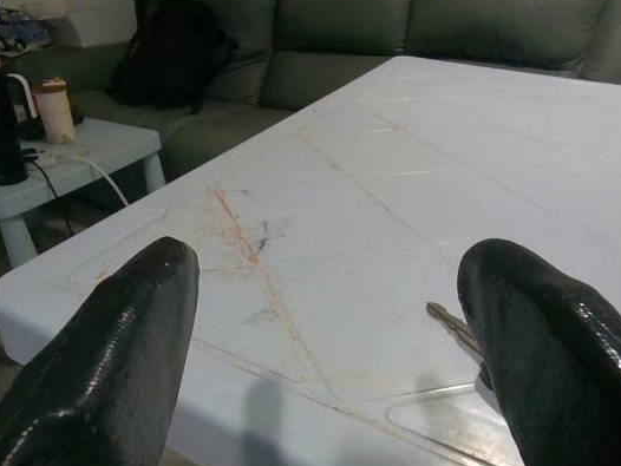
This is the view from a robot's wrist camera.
Q1. The spot at [346, 169] from the key blade seen at [453, 327], distance?
a. 4.1 inches
b. 2.1 inches
c. 15.6 inches
d. 8.0 inches
A1. d

Q2. What is the distance between the camera and the key blade seen at [453, 327]?
a. 9.6 inches
b. 19.2 inches
c. 38.4 inches
d. 77.0 inches
A2. a

Q3. Tell me how far into the scene the spot at [346, 169] sits, measured from the camera.
a. 16.4 inches
b. 5.9 inches
c. 3.5 inches
d. 9.8 inches
A3. a

Q4. What's the camera's distance to the spot at [450, 189]?
a. 15.4 inches
b. 30.8 inches
A4. a

Q5. Looking at this photo, what's the depth of the spot at [0, 115]?
a. 287.9 inches
b. 38.1 inches
c. 74.8 inches
d. 146.8 inches
A5. b

Q6. ok so the spot at [226, 175] and the spot at [84, 149], which one is further away from the camera in this shot
a. the spot at [84, 149]
b. the spot at [226, 175]
A6. a

Q7. Estimate the distance that separates the spot at [8, 210] and the spot at [524, 424].
a. 10.9 inches
b. 21.9 inches
c. 88.4 inches
d. 44.0 inches
A7. d

